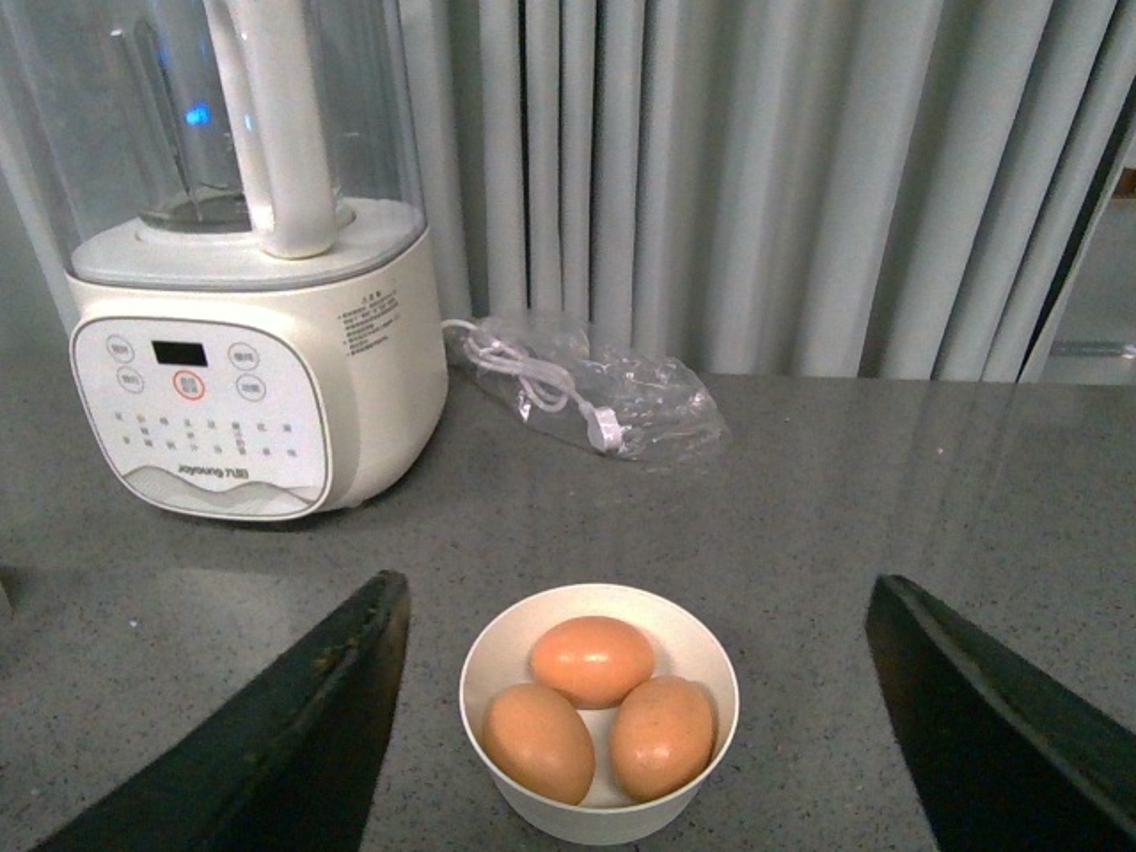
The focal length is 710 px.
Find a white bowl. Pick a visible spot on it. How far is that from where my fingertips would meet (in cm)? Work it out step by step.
Where the fingertips would meet: at (624, 593), depth ≈ 10.0 cm
White bowl: at (609, 817), depth ≈ 25.7 cm
Ahead = object depth - fingertip depth = 25.7 - 10.0 = 15.7 cm
Right of the fingertips ≈ 0.7 cm
Down from the fingertips ≈ 11.7 cm
Total distance = √(ahead² + right² + down²) = √(15.7² + 0.7² + 11.7²) = 19.6 cm
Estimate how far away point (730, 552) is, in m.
0.446
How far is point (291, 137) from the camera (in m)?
0.346
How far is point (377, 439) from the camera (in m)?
0.438
